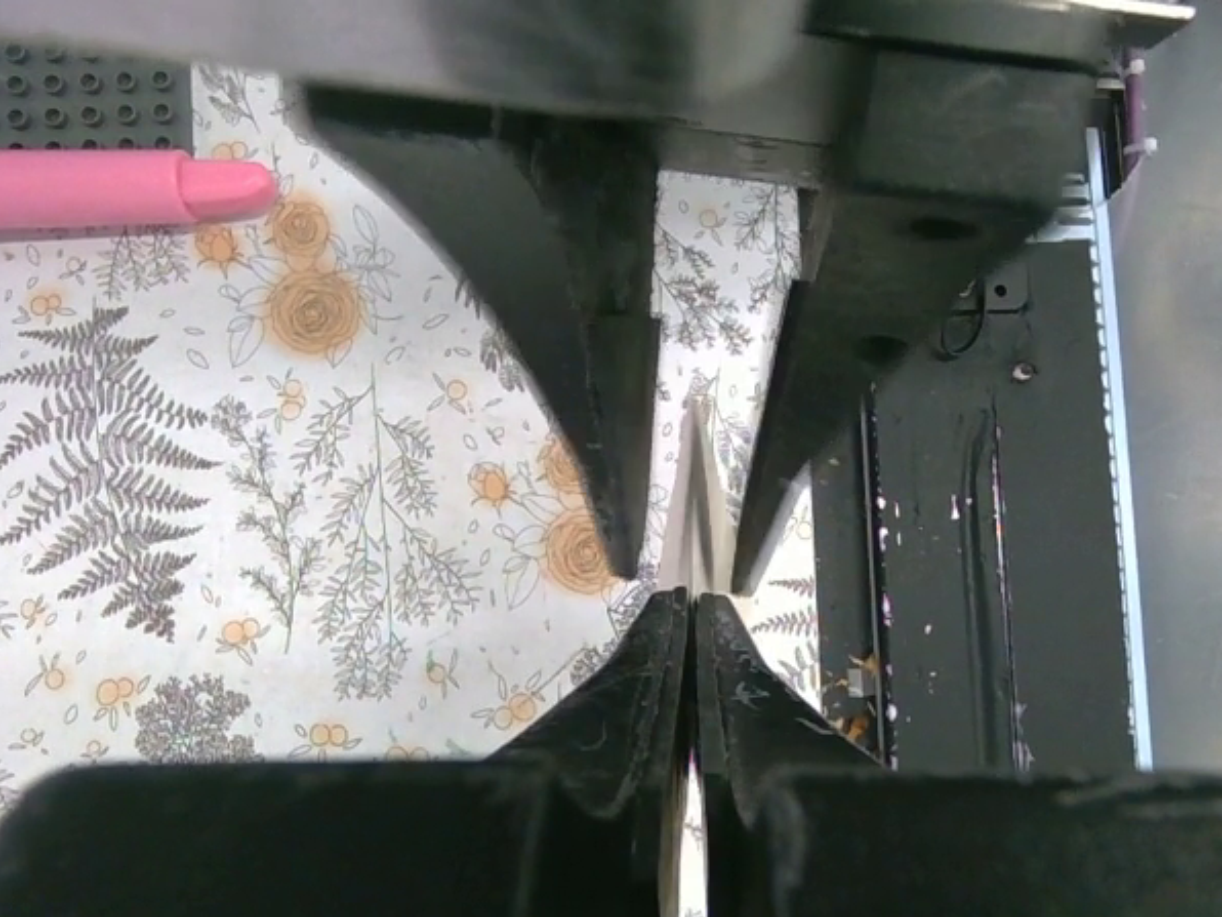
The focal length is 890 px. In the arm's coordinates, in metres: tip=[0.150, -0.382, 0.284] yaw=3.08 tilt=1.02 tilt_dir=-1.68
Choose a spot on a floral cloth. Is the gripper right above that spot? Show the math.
Floral cloth: pixel (214, 542)
Going straight down, the gripper lands at: (657, 622)
Offset right in the image ~ -0.204 m
Offset up in the image ~ 0.035 m
Image right, in the arm's axes = (cos(yaw), sin(yaw)) = (cos(3.08), sin(3.08)) = (-0.998, 0.062)
Image up, in the arm's axes = (-sin(yaw), cos(yaw)) = (-0.062, -0.998)
Move = offset right * image right + offset up * image up = -0.204 * (-0.998, 0.062) + 0.035 * (-0.062, -0.998) = (0.201, -0.048) m
Target = tip + move = (0.150, -0.382) + (0.201, -0.048) = (0.351, -0.430) m
Distance to move = sqrt(0.201**2 + (-0.048)**2) = 0.207 m
Lined up (within 0.02 m)? 0.207 >= 0.02, so no
